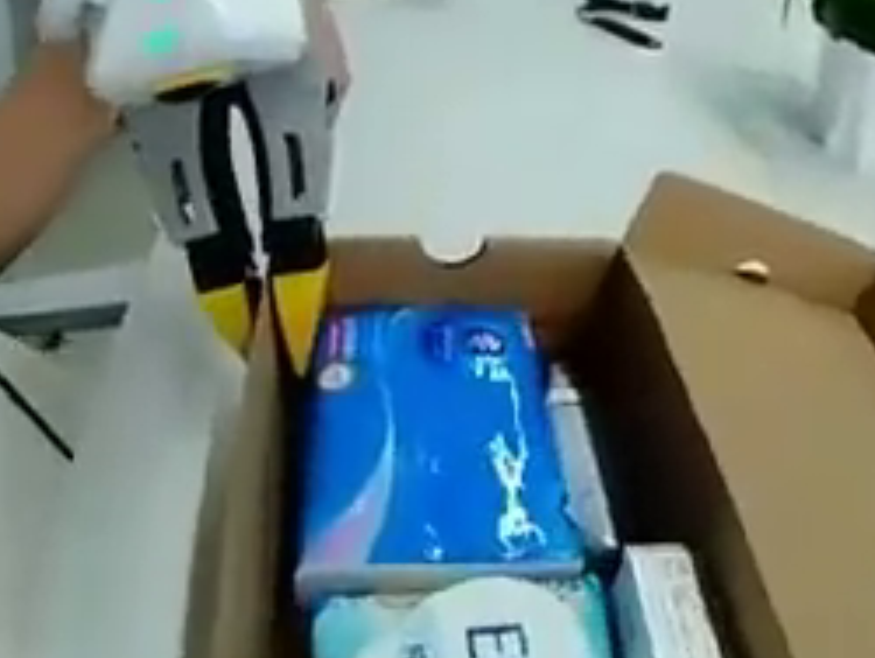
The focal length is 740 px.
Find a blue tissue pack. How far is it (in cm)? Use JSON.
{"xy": [432, 467], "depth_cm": 26.3}
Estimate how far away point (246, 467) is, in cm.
22.4
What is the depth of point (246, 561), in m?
0.20
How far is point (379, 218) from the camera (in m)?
0.48
